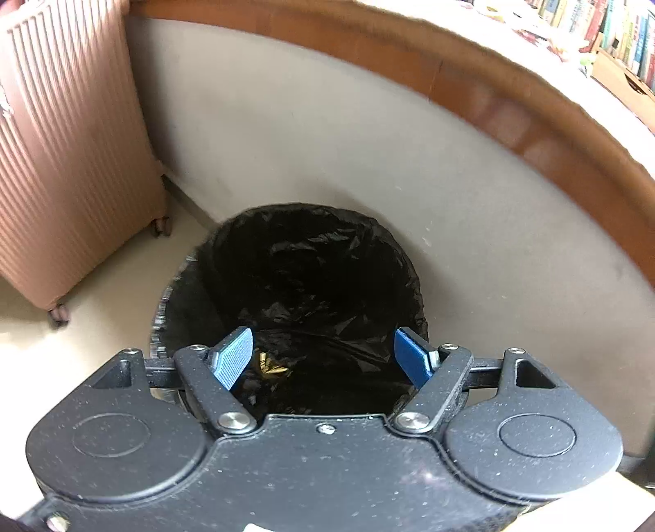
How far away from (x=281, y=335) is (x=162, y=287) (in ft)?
1.407

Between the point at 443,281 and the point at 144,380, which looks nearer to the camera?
the point at 144,380

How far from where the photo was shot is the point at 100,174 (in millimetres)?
504

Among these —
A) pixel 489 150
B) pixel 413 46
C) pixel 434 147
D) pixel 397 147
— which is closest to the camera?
pixel 413 46

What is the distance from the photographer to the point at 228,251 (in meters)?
0.352

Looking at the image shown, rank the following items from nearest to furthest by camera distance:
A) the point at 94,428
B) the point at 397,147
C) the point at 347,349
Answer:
the point at 94,428
the point at 397,147
the point at 347,349

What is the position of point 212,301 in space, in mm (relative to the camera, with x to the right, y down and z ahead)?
(-140, 54, 358)

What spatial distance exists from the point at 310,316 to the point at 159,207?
54.8cm

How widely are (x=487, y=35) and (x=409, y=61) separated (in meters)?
0.066

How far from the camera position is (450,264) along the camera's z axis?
1.085 ft

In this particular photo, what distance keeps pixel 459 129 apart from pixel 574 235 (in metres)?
0.136

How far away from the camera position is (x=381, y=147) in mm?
297

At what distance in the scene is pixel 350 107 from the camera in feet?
0.944

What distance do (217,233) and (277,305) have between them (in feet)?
0.521

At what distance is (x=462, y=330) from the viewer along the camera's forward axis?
37.8cm

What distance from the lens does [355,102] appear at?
0.915 ft

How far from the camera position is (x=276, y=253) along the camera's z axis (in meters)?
0.395

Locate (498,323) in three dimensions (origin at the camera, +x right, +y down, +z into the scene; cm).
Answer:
(21.1, 8.0, 32.5)

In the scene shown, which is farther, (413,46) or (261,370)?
(261,370)

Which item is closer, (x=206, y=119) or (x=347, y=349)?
(x=347, y=349)

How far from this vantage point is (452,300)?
1.182 ft

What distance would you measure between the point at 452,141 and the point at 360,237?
0.165m

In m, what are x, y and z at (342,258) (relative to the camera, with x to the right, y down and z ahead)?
(0.022, 0.001, 0.393)
